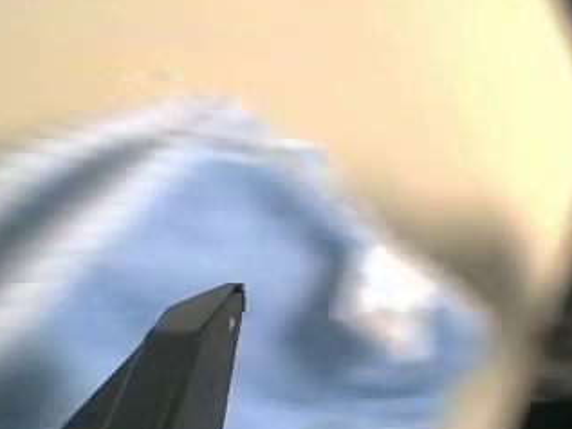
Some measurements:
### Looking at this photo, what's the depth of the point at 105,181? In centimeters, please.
Around 20.3 cm.

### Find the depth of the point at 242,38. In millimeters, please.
Around 272 mm.

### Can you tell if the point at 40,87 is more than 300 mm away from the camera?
No.

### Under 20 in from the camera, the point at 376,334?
Yes.

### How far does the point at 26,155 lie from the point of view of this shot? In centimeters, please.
Around 19.5 cm.

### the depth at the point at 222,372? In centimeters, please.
Around 12.1 cm.

